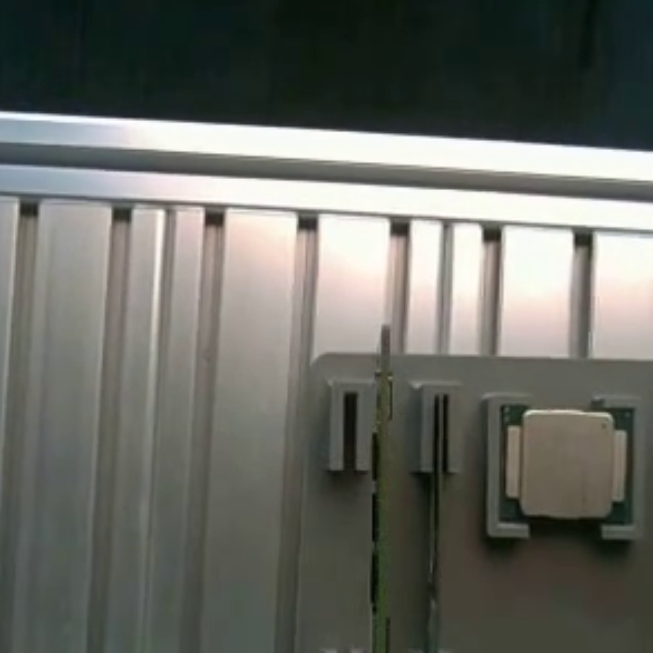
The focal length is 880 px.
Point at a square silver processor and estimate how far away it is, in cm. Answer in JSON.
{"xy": [567, 451], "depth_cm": 35.5}
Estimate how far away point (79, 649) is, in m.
0.367
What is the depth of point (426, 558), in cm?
36.5
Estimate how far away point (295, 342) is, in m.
0.376
